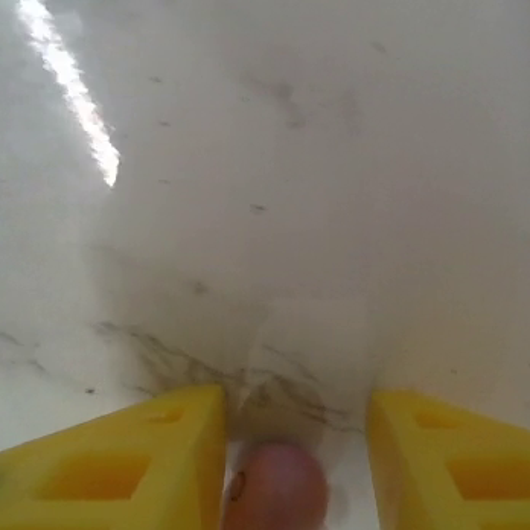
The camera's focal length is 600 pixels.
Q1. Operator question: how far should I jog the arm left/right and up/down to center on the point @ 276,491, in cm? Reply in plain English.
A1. Translate 0.4 centimetres left and 0.8 centimetres down.

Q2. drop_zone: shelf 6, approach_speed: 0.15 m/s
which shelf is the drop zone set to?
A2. Shelf 6

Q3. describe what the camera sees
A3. Two yellow gripper fingers sit either side of a rounded pinkish object on a glossy white surface with grey-brown veins.

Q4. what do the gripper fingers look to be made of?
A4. They look like plastic.

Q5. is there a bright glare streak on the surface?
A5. Yes, there's a bright streak of reflected light at the upper left.

